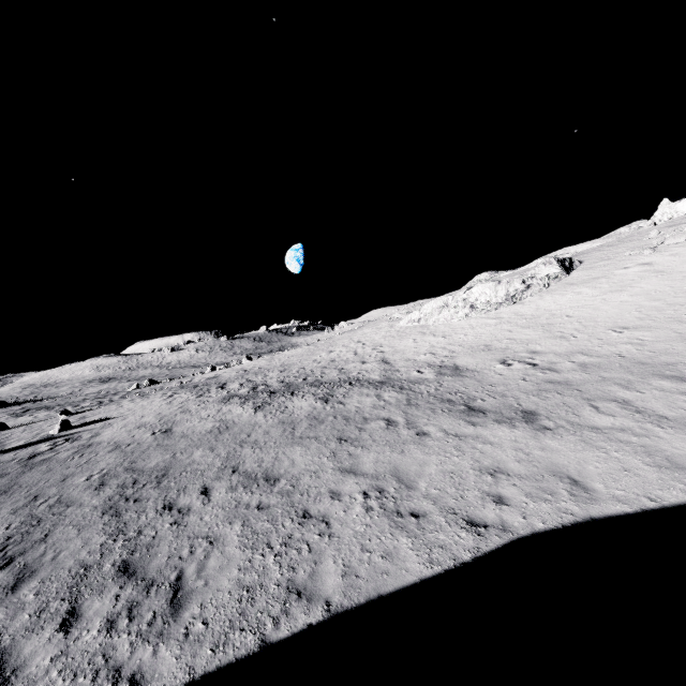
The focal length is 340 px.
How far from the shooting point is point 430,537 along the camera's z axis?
746 centimetres

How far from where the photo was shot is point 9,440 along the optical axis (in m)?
22.6

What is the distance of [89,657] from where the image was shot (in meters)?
5.76

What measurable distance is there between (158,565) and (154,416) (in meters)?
14.8

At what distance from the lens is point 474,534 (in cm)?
737

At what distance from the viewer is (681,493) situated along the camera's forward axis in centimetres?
751

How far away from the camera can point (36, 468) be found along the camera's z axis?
14.0 meters

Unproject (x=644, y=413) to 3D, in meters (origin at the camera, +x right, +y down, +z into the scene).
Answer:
(9.53, 2.22, 10.84)

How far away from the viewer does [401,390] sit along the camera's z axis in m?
17.0

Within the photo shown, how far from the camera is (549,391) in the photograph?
13.6 meters

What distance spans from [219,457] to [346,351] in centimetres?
2088

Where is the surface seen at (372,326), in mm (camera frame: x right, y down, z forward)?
(3663, -2065, 42625)

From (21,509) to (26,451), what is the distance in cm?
840

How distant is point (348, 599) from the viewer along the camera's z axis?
246 inches

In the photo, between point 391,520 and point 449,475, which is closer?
point 391,520

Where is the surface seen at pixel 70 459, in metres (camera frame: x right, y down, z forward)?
(-11.61, 4.95, 14.59)

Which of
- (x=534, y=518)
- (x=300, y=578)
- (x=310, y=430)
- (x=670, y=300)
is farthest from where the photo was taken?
(x=670, y=300)

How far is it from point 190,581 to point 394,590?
419cm

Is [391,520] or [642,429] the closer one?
[391,520]

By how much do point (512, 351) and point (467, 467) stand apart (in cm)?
1157

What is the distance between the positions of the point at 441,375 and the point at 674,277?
1624 centimetres

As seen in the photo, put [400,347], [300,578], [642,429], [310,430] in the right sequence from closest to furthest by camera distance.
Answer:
[300,578] < [642,429] < [310,430] < [400,347]
